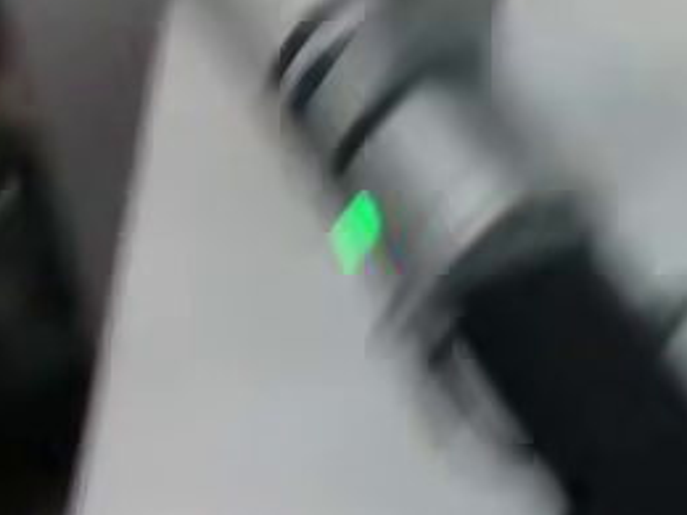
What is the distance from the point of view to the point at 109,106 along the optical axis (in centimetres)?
86.6

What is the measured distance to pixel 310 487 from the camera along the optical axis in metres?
0.537

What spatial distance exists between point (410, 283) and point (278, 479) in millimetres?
165

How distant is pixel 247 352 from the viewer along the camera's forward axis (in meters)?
0.578

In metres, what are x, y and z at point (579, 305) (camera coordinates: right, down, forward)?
(0.057, 0.011, 0.386)

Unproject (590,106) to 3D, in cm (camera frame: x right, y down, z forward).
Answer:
(9.9, -6.1, 64.0)

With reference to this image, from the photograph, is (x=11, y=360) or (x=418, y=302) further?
(x=11, y=360)

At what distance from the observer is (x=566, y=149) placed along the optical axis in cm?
62.6

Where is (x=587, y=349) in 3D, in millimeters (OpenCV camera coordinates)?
(58, 22, 379)

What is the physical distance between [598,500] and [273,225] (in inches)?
10.93

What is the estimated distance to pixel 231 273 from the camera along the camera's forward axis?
603 mm

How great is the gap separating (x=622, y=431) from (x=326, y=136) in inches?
4.25

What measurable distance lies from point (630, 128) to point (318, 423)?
181 mm

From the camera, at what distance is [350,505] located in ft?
1.740

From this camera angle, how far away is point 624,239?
593 millimetres

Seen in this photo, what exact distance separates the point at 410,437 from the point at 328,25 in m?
0.182

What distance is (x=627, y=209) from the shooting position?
602mm

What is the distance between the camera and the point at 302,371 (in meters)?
0.569

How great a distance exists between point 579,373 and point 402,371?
0.192 m

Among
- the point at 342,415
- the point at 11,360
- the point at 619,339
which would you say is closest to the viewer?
the point at 619,339

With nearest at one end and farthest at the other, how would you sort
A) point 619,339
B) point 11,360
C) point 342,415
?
point 619,339
point 342,415
point 11,360

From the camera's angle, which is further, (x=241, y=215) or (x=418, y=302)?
(x=241, y=215)
